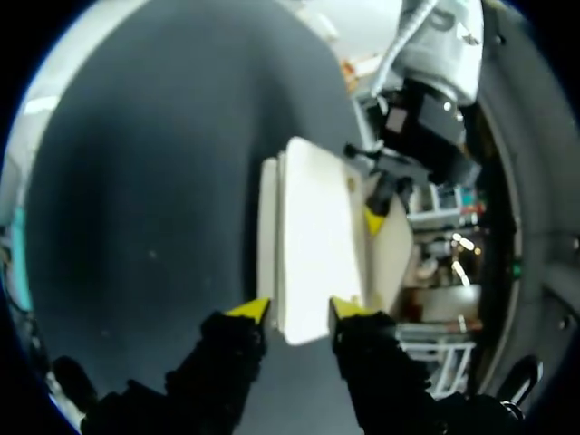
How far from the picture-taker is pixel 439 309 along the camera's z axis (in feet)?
10.120

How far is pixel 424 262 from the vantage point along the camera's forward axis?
348.5 centimetres

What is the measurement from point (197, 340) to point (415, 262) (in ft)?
14.561

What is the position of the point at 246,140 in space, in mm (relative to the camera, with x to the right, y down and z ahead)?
(-62, -101, 208)

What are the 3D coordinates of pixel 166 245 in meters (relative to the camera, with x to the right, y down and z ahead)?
(-0.107, 0.016, 0.130)

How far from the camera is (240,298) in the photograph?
0.180 m

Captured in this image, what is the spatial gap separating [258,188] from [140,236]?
13.9 centimetres

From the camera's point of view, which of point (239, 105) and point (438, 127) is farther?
point (239, 105)

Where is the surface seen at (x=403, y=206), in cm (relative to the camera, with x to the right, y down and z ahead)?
(11.8, -2.2, 19.4)

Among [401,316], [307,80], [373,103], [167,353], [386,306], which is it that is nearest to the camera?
[167,353]

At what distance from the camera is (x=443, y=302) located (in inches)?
121.02

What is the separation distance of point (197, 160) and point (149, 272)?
0.109 metres

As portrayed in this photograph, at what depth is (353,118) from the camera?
1.830 feet

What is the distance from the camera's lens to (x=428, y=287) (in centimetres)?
341.9

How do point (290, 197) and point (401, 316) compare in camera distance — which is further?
point (401, 316)

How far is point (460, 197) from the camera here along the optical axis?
6.070 feet

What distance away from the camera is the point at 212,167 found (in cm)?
17.1

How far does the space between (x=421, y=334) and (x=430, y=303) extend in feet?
3.976

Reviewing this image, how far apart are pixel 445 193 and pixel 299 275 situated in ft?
9.173

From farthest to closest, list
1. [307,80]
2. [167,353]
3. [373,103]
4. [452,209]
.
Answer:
[373,103] → [452,209] → [307,80] → [167,353]

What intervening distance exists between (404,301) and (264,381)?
4655mm

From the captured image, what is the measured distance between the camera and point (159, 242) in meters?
0.125
